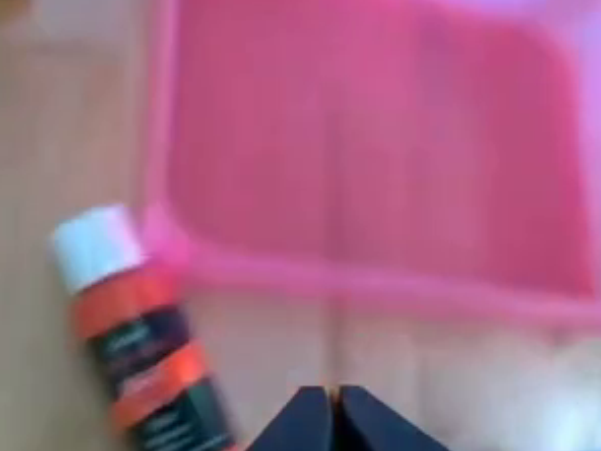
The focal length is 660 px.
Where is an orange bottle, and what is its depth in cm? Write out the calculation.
Pixel: (126, 313)
Opposite edges: (101, 376), (191, 338)
Size in pixels = √((191 − 101)² + (376 − 338)²) = 98 px
Physical size ≈ 3.0 cm
Distance from the camera = focal length × physical size / size in pixels = 660 × 3.0 / 98 = 20.2 cm
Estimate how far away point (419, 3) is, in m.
0.328
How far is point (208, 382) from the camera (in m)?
0.214
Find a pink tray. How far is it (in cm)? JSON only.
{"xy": [433, 147], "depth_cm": 31.2}
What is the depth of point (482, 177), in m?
0.321
